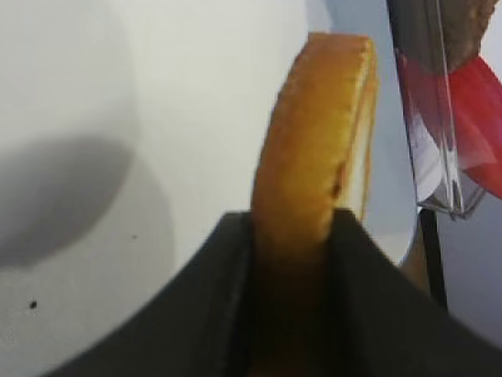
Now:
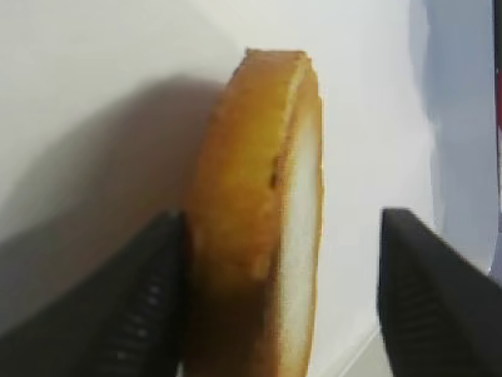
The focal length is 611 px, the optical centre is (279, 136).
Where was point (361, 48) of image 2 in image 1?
[256, 39]
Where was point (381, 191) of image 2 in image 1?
hidden
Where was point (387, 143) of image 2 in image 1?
hidden
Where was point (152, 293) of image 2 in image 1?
on the gripper
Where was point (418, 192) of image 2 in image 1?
hidden
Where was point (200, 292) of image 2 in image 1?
moved
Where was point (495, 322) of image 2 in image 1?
on the gripper
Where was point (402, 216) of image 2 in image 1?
on the gripper
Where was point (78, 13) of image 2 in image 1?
out of view
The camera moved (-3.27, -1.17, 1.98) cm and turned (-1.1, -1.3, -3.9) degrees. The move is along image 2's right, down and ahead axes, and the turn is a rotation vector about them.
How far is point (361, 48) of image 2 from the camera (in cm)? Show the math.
Match in image 1: (256, 39)
Lens distortion: small
Corrected for the turn = (256, 39) rotated by (1.1, 1.3, 3.9) degrees = (277, 26)
Disparity in x = 277 - 361 = -84 px
Pixels from centre = 277 - 279 = -2 px
Depth = (focal length × move right - pixels from centre × move ahead) / disparity = (611 × (-3.27) - (-2) × 1.98) / (-84) = (-1997.97 - (-3.96)) / (-84) = -1994.01 / (-84) = 23.7 cm
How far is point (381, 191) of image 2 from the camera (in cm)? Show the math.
Match in image 1: hidden, so can't triangulate
Estimated depth ≈ 26.3 cm
